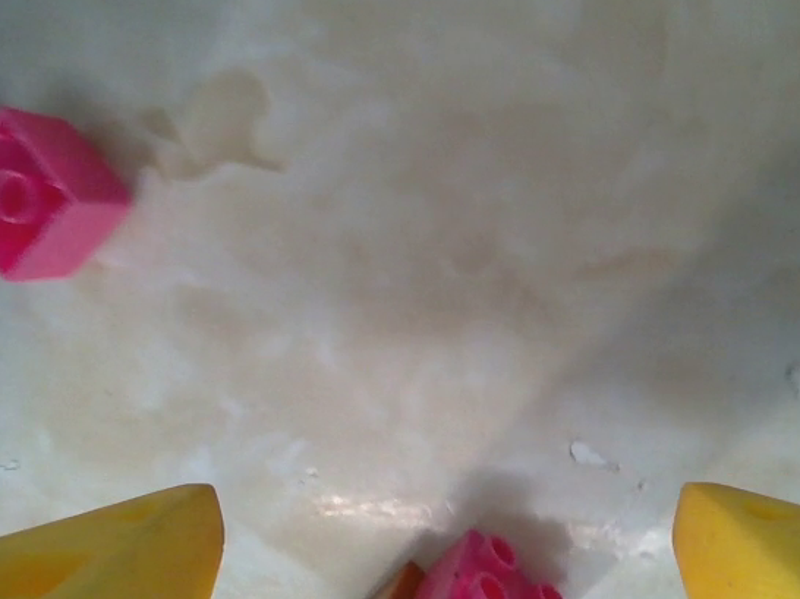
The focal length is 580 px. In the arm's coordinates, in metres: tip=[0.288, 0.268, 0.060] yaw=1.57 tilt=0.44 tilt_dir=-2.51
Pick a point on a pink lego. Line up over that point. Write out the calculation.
Pink lego: at (50, 196)
Where the gripper would land: (502, 417)
Offset right in the picture ≈ -0.111 m
Offset up in the picture ≈ 0.055 m
Picture right, in the arm's axes = (cos(yaw), sin(yaw)) = (cos(1.57), sin(1.57)) = (0.001, 1.000)
Picture up, in the arm's axes = (-sin(yaw), cos(yaw)) = (-1.000, 0.001)
Move = offset right · picture right + offset up · picture up = -0.111 · (0.001, 1.000) + 0.055 · (-1.000, 0.001) = (-0.055, -0.111) m
Goal = tip + move = (0.288, 0.268) + (-0.055, -0.111) = (0.233, 0.157) m
Distance to move = √((-0.055)² + (-0.111)²) = 0.124 m
Lined up before the move (within 0.02 m)? 0.124 ≥ 0.02, so no
